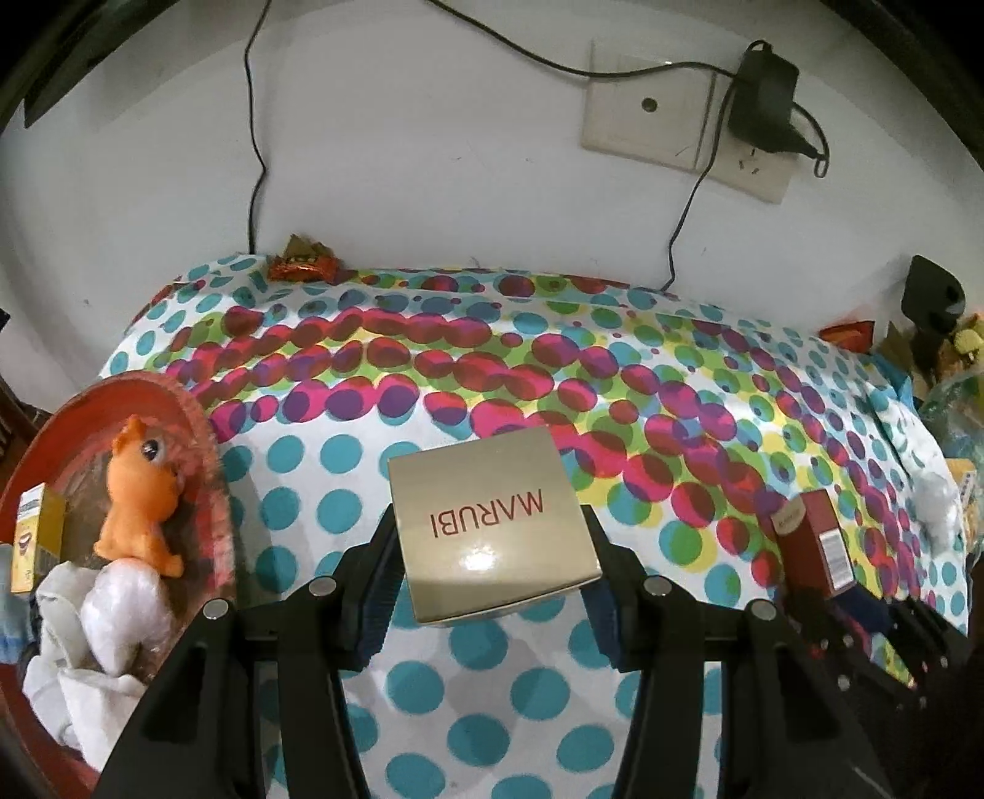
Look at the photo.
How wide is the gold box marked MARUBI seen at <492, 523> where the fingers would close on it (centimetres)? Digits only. 4.3
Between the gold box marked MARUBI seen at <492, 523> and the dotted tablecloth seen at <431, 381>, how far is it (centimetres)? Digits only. 15.0
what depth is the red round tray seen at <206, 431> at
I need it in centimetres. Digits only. 15.0
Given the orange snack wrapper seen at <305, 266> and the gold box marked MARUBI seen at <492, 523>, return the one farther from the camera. orange snack wrapper
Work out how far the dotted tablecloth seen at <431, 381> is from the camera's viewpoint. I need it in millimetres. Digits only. 223
